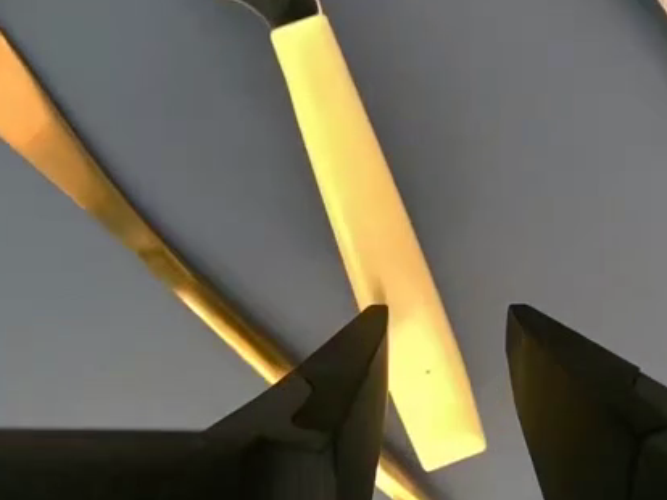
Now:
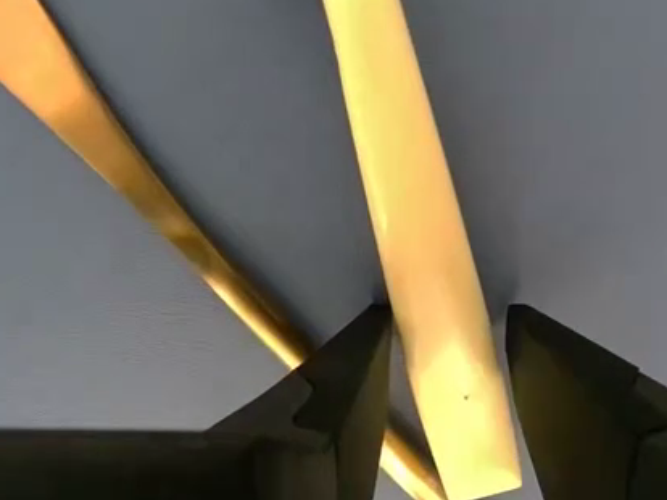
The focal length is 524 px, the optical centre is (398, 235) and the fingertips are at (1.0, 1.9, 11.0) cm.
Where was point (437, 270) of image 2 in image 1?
[394, 264]
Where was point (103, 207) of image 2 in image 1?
[75, 225]
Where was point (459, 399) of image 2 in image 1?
[422, 373]
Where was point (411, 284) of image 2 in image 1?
[374, 280]
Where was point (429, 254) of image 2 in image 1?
[386, 250]
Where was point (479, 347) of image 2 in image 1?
[436, 328]
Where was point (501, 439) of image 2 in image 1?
[466, 408]
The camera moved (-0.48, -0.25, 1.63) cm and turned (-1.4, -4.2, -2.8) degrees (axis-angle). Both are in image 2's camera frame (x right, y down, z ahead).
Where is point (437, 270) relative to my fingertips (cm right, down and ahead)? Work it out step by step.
In image 1: (394, 264)
Lens distortion: small
Without the rotation = (394, 264) rotated by (1.4, 4.2, 2.8) degrees = (431, 252)
Parallax in y = 252 - 270 = -18 px
Pixels from centre = 252 - 235 = 17 px
Depth = (focal length * move down - pixels from centre * move ahead) / parallax = (524 * (-0.25) - 17 * 1.63) / (-18) = (-131 - 27.71) / (-18) = -158.71 / (-18) = 8.8 cm
Right of the camera = (x - centre x) * depth / focal length = (437 - 398) * 8.8 / 524 = 0.7 cm
Down from the camera = (y - centre y) * depth / focal length = (270 - 235) * 8.8 / 524 = 0.6 cm
Offset = (right, down, depth) - fingertips = (0.7, 0.6, 8.8) - (1.0, 1.9, 11.0) = (-0.3, -1.3, -2.2) cm
Between the fingers? no
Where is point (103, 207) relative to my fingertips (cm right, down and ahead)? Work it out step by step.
In image 1: (75, 225)
Lens distortion: small, but the shift is too small to rely on once the turn is undone
Depth ~ 9.6 cm
Right of the camera = (x - centre x) * depth / focal length = (103 - 398) * 9.6 / 524 = -5.4 cm
Down from the camera = (y - centre y) * depth / focal length = (207 - 235) * 9.6 / 524 = -0.5 cm
Offset = (right, down, depth) - fingertips = (-5.4, -0.5, 9.6) - (1.0, 1.9, 11.0) = (-6.4, -2.4, -1.4) cm
Between the fingers? no
